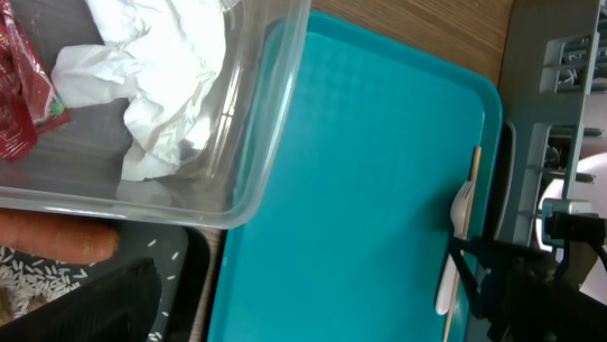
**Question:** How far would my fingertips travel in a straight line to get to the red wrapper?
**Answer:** 0.227 m

